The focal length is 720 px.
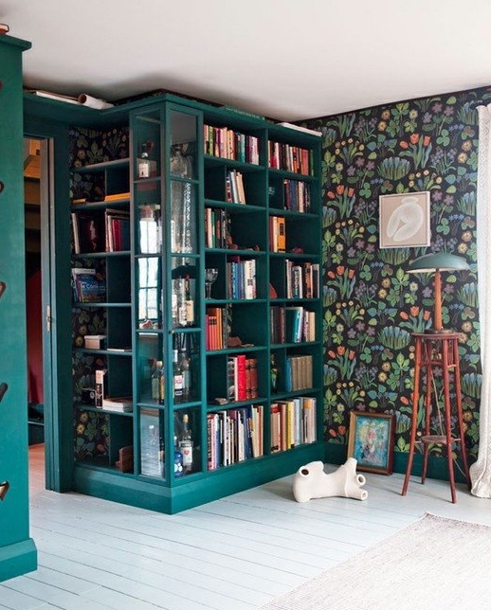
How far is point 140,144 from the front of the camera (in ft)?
15.1

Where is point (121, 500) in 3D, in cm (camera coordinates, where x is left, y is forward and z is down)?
(81, 472, 127)

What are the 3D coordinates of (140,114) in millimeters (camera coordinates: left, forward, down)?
(661, 4565, -1205)

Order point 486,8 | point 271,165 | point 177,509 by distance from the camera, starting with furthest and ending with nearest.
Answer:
point 271,165
point 177,509
point 486,8

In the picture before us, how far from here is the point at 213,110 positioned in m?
4.72

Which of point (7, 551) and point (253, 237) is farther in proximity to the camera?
point (253, 237)

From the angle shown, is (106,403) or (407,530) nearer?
(407,530)

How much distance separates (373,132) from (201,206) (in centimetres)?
160

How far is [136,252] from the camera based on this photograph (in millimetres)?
4608

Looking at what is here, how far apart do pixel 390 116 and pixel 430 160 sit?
1.57 feet

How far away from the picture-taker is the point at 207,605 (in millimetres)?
3144

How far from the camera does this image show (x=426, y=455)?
4.87m

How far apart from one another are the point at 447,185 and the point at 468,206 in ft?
0.75

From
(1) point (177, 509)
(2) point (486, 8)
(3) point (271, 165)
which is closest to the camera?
(2) point (486, 8)

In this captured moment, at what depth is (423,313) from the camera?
520 cm

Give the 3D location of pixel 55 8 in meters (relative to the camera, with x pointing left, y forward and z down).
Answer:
(0.89, 3.40, -1.39)

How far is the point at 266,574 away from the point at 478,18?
9.63 feet

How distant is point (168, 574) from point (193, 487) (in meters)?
1.11

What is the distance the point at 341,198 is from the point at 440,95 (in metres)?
1.04

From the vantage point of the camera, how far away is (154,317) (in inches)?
179

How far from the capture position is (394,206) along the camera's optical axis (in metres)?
5.30

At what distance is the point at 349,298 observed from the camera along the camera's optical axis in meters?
5.59

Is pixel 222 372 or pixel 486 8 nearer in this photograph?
pixel 486 8
